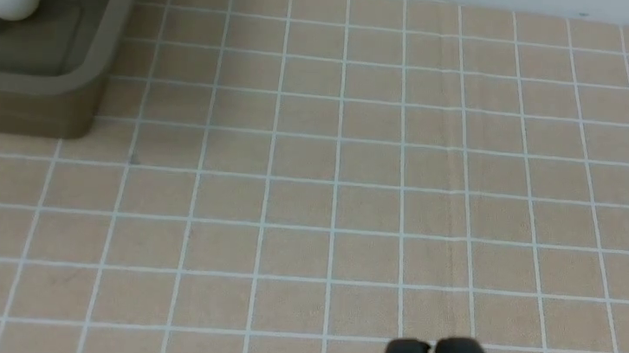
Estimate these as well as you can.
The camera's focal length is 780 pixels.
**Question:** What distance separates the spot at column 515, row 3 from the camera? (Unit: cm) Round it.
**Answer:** Close to 68 cm.

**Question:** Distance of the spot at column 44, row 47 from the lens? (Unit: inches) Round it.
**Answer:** Around 24 in.

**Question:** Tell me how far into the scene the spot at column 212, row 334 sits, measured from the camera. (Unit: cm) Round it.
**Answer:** 50 cm, roughly.

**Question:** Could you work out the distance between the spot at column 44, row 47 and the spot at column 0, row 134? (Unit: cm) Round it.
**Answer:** Best guess: 8 cm.

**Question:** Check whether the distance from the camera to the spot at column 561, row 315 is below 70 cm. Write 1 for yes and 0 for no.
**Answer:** 1

